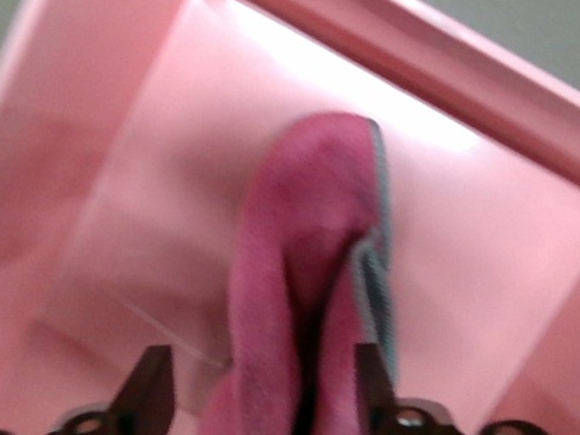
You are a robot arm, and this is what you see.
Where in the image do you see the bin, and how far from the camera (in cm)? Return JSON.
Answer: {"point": [313, 43], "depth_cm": 24.1}
